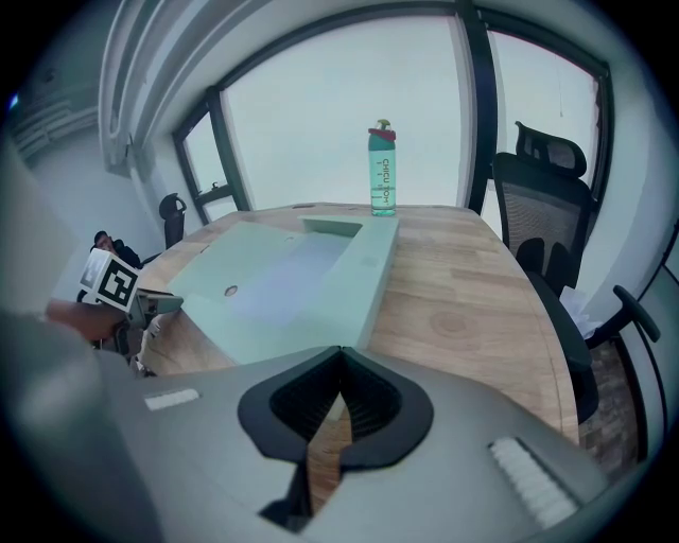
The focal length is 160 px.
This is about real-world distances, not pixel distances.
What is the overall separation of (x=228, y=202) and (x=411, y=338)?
175.5 centimetres

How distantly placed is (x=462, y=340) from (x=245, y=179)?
157.9 cm

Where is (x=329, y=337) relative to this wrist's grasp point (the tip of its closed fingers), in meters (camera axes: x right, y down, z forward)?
(-0.004, 0.004, 0.019)

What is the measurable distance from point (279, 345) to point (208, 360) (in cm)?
13.9

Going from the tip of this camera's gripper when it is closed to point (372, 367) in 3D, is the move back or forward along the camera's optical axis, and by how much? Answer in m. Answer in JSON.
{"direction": "back", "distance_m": 0.030}

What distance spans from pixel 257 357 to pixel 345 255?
152 mm

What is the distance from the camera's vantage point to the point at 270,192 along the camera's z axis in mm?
1109

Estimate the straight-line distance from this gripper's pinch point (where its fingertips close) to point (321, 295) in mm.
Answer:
59

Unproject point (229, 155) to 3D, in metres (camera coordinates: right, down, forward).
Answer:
(-0.893, -0.892, 0.943)

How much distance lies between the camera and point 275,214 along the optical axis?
66.2 cm

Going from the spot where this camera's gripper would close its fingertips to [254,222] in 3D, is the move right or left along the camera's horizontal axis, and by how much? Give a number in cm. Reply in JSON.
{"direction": "left", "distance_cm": 38.0}

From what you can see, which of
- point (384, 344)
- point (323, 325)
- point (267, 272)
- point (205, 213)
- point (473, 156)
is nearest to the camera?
point (323, 325)

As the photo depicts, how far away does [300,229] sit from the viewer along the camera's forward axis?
46.5 centimetres

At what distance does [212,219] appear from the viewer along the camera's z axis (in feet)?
5.068

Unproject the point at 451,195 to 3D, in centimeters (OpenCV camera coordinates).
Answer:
(56.8, -38.3, 70.2)

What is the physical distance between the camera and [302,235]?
389 millimetres

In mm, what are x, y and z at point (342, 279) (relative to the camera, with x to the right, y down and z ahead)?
(-1, 12, 173)

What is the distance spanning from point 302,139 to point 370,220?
2.917 feet

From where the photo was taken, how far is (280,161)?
36.39 inches

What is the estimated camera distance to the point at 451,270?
241 mm

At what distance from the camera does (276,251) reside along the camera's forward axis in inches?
13.46

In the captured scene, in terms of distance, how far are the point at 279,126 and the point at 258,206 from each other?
2.222ft

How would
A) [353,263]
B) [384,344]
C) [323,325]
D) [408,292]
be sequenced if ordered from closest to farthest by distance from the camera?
1. [323,325]
2. [384,344]
3. [353,263]
4. [408,292]

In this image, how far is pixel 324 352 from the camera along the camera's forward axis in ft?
0.313

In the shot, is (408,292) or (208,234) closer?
(408,292)

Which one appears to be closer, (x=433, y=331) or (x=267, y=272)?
(x=433, y=331)
